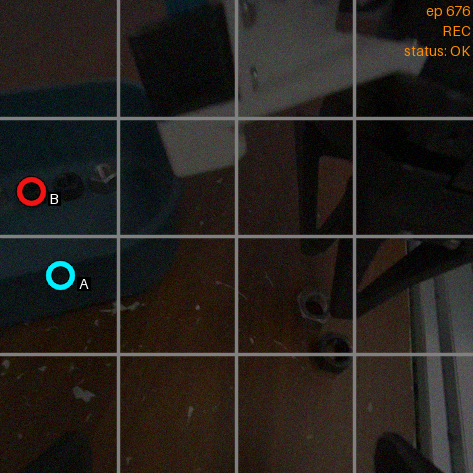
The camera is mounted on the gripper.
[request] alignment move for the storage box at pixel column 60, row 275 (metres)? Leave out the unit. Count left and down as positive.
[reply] (0.091, -0.013)
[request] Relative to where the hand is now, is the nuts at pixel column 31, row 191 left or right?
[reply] left
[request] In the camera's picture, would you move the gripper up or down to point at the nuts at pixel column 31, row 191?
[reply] up
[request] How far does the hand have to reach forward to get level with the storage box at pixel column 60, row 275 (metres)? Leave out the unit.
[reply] 0.081
